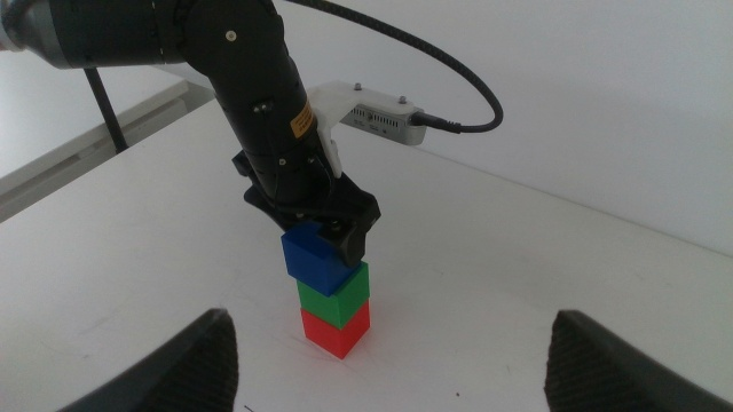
<question>To center the gripper on the green cube, go left or right?</question>
<answer>The green cube? left.</answer>
<question>How far in the gripper's pointing direction does the green cube lie beyond the fingertips? Measure in cm.</question>
<answer>Something like 31.6 centimeters.</answer>
